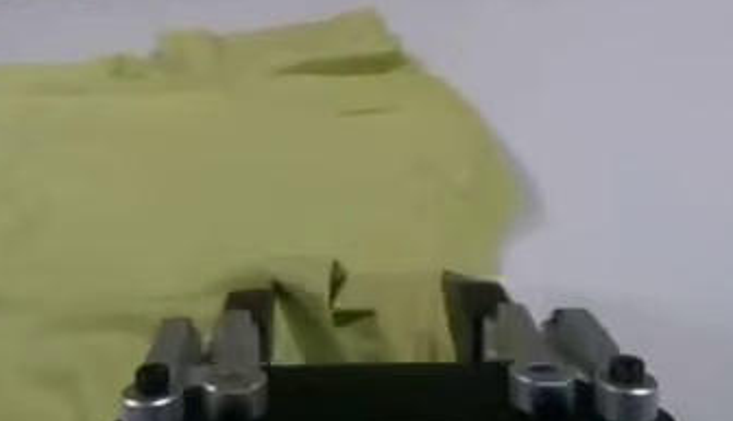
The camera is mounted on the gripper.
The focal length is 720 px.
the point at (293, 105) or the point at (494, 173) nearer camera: The point at (494, 173).
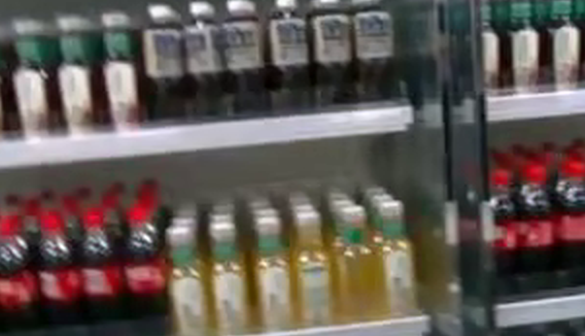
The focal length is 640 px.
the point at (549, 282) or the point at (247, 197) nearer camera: The point at (549, 282).
